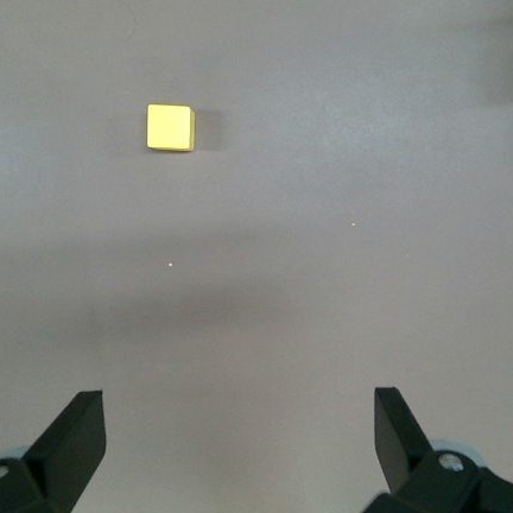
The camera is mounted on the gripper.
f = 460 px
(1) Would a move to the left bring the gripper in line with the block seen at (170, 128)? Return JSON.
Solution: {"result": true}
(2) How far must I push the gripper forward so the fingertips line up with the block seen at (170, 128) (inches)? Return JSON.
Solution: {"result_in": 15.6}
